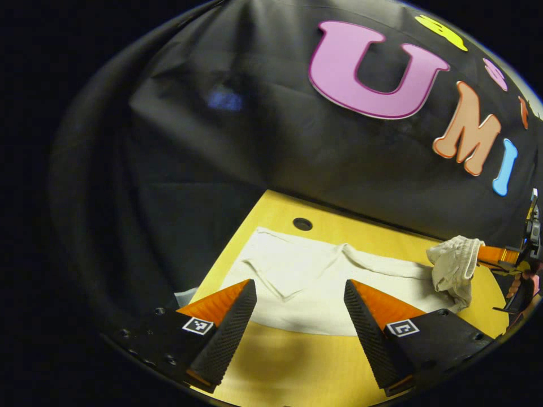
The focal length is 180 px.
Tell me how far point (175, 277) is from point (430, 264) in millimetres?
777

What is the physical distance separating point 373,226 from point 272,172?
1.158ft

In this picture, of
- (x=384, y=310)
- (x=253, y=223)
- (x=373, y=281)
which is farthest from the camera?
(x=253, y=223)

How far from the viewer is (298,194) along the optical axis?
532 mm

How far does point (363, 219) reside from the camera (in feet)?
1.679

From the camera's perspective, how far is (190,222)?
48.4cm

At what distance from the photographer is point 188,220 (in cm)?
47.9

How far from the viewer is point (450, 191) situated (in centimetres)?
34.7

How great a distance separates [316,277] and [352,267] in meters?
0.091

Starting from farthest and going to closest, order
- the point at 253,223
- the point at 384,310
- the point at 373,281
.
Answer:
the point at 253,223 → the point at 373,281 → the point at 384,310

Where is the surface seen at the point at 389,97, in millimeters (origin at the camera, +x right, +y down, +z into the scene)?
(242, -271, 267)

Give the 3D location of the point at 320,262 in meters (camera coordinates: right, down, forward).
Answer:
(0.094, 0.132, 0.327)

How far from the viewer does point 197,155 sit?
17.23 inches

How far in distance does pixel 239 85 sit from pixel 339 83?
0.223 meters

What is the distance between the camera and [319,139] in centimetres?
39.1

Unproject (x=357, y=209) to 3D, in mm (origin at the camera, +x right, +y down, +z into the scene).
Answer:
(256, 20, 496)

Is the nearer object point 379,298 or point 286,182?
point 379,298

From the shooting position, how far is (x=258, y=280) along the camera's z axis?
0.278m

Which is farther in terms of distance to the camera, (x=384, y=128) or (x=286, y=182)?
(x=286, y=182)

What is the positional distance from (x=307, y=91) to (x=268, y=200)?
1.129 ft

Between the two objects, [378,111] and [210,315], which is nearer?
[210,315]

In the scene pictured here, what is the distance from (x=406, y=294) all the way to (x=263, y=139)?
52.9 centimetres

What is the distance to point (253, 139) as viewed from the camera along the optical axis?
0.434m
